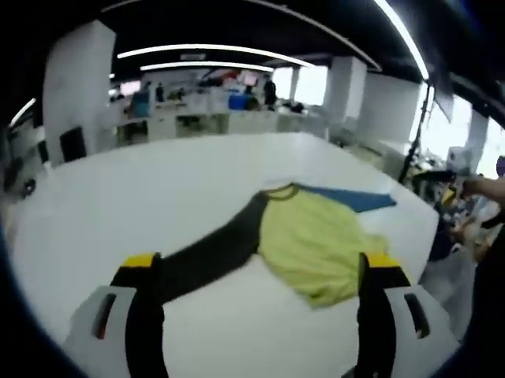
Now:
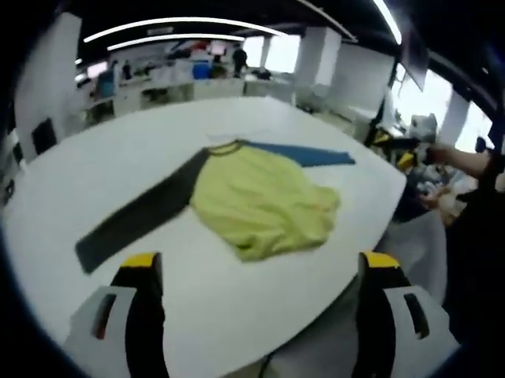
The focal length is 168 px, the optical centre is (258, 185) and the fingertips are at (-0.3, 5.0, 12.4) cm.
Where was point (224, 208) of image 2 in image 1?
[292, 257]
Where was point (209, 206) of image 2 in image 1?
[278, 255]
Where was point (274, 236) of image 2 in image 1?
[342, 285]
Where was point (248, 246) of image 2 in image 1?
[318, 295]
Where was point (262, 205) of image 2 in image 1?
[328, 254]
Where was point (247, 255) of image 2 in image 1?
[317, 303]
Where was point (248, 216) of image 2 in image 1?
[316, 267]
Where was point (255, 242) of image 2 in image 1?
[326, 292]
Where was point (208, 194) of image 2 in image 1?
[275, 242]
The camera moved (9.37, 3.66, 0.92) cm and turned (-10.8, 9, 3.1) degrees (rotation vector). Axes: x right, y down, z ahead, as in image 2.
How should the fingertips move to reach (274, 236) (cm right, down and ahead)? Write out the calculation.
Match in image 1: (342, 285)
Lens distortion: too large to triangulate
Estimated depth ≈ 28.0 cm
Right of the camera ≈ 2.8 cm
Down from the camera ≈ 8.9 cm
Offset = (right, down, depth) - fingertips = (2.8, 8.9, 28.0) - (-0.3, 5.0, 12.4) = (3.1, 3.9, 15.6) cm
Between the fingers? no
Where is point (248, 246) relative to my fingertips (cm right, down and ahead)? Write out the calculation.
Match in image 1: (318, 295)
Lens distortion: too large to triangulate
Estimated depth ≈ 27.4 cm
Right of the camera ≈ -1.8 cm
Down from the camera ≈ 10.6 cm
Offset = (right, down, depth) - fingertips = (-1.8, 10.6, 27.4) - (-0.3, 5.0, 12.4) = (-1.5, 5.6, 15.0) cm
Between the fingers? no
